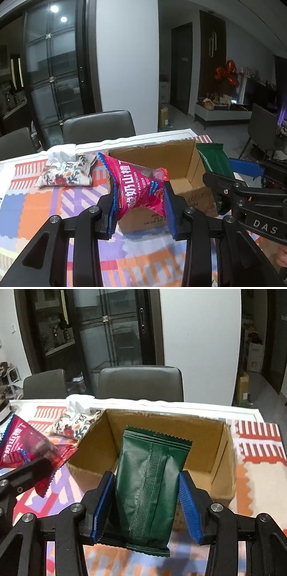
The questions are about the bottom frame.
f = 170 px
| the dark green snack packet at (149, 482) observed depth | 11.3 cm |
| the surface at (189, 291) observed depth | 87.0 cm |
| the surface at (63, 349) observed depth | 208.4 cm |
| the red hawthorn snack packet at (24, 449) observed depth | 12.6 cm |
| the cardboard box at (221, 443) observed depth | 28.4 cm |
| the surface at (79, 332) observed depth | 137.0 cm |
